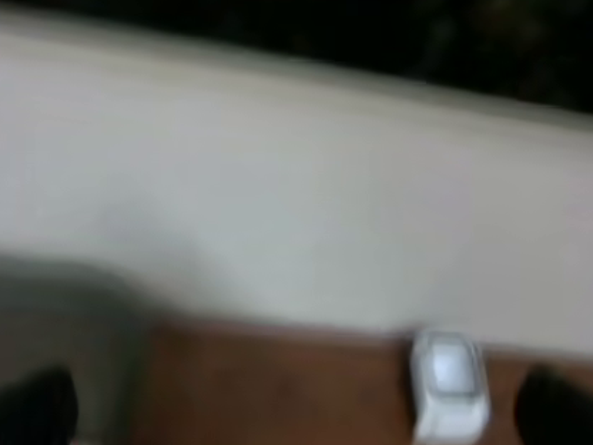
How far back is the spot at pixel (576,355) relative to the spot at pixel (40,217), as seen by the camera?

around 8.0in

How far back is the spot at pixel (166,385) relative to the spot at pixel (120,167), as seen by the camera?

around 3.3in

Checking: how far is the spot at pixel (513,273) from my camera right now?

around 25.3in

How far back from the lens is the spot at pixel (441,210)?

around 22.6in

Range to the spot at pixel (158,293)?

around 25.4in

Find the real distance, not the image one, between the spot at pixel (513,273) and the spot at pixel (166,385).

around 19.6in

